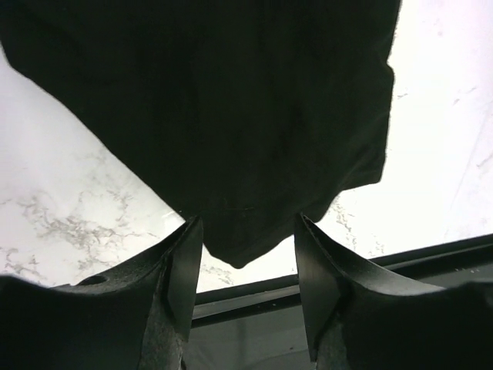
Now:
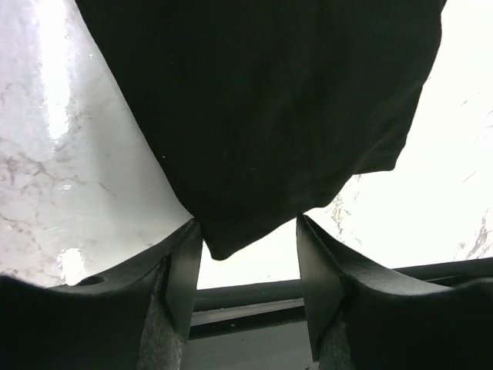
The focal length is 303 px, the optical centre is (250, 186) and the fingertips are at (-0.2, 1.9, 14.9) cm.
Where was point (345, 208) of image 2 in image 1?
[348, 212]
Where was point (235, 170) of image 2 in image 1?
[237, 211]
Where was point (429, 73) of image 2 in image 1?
[390, 105]
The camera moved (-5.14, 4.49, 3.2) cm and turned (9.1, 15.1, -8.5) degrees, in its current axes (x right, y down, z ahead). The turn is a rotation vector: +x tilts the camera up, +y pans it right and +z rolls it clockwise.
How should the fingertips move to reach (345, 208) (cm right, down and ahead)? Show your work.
Match in image 1: (348, 212)
Lens distortion: small
Without the rotation = (348, 212) rotated by (-9.1, -15.1, 8.5) degrees = (258, 268)
Shift in x = 258 − 345 = -87 px
Pixels from centre = 258 − 250 = 8 px
Depth = (focal length × move right − pixels from centre × move ahead) / shift = (303 × (-5.14) − 8 × 3.2) / (-87) = (-1557.42 − 25.6) / (-87) = -1583.02 / (-87) = 18.2 cm
Right of the camera = (x − centre x) × depth / focal length = (345 − 250) × 18.2 / 303 = 5.7 cm
Down from the camera = (y − centre y) × depth / focal length = (208 − 186) × 18.2 / 303 = 1.3 cm
Offset = (right, down, depth) − fingertips = (5.7, 1.3, 18.2) − (-0.2, 1.9, 14.9) = (5.9, -0.6, 3.3) cm
Would closing now pinch that exact spot? no
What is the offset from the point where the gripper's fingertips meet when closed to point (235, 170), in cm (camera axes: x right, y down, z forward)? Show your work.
Match in image 1: (237, 211)
Lens distortion: small
Without the rotation = (237, 211) rotated by (-9.1, -15.1, 8.5) degrees = (145, 255)
Shift in x = 145 − 235 = -90 px
Pixels from centre = 145 − 250 = -105 px
Depth = (focal length × move right − pixels from centre × move ahead) / shift = (303 × (-5.14) − (-105) × 3.2) / (-90) = (-1557.42 − (-336)) / (-90) = -1221.42 / (-90) = 13.6 cm
Right of the camera = (x − centre x) × depth / focal length = (235 − 250) × 13.6 / 303 = -0.7 cm
Down from the camera = (y − centre y) × depth / focal length = (170 − 186) × 13.6 / 303 = -0.7 cm
Offset = (right, down, depth) − fingertips = (-0.7, -0.7, 13.6) − (-0.2, 1.9, 14.9) = (-0.5, -2.6, -1.3) cm
Would closing now pinch that exact spot? no
